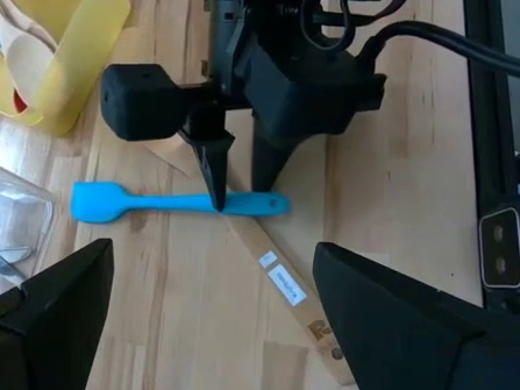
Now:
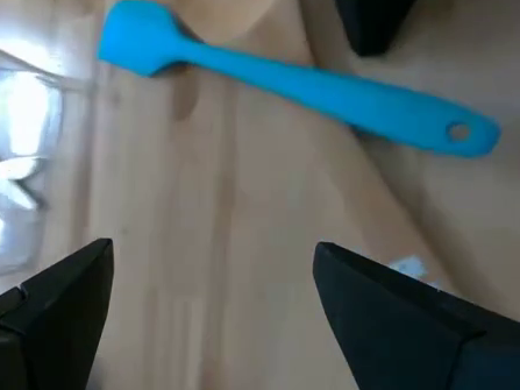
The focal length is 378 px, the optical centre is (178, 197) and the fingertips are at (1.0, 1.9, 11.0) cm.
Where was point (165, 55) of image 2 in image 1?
[120, 207]
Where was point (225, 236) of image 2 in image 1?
[159, 306]
